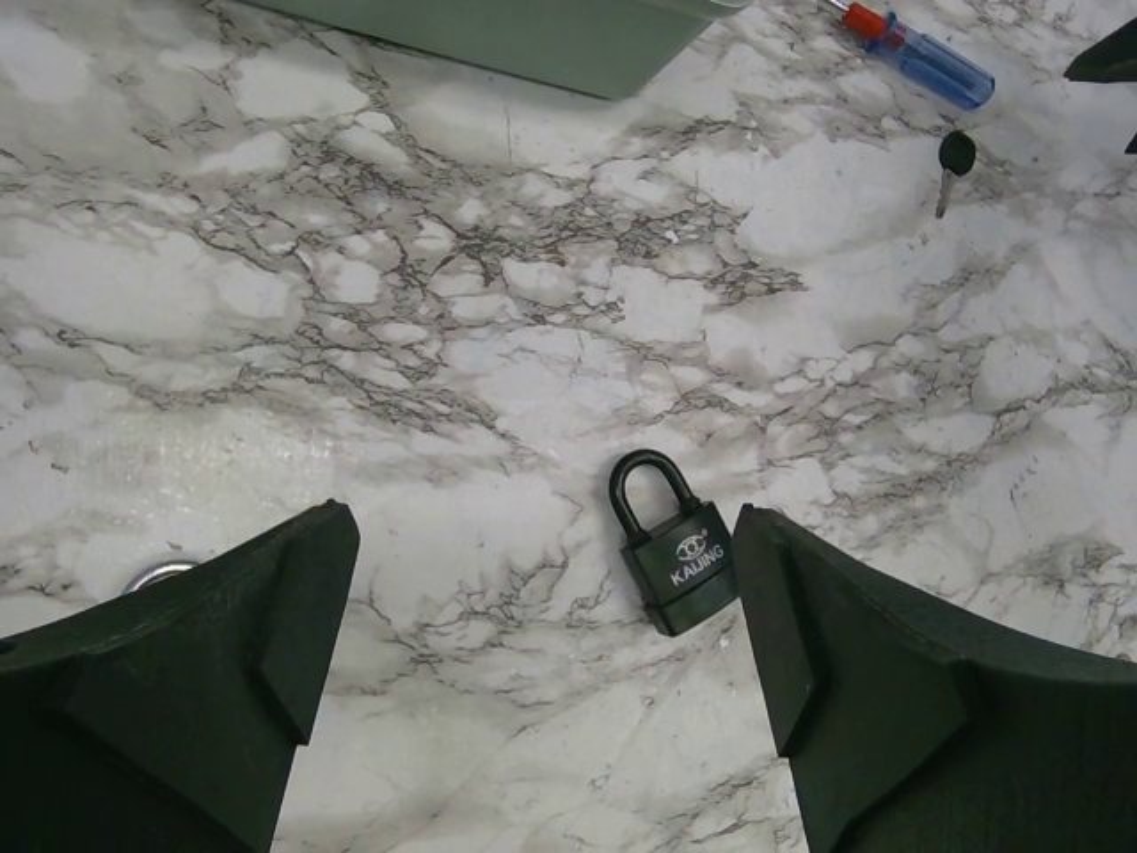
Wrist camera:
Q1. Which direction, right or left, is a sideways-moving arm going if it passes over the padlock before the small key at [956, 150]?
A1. right

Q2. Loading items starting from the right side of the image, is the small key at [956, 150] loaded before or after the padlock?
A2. before

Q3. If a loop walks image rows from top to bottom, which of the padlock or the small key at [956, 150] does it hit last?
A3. the padlock

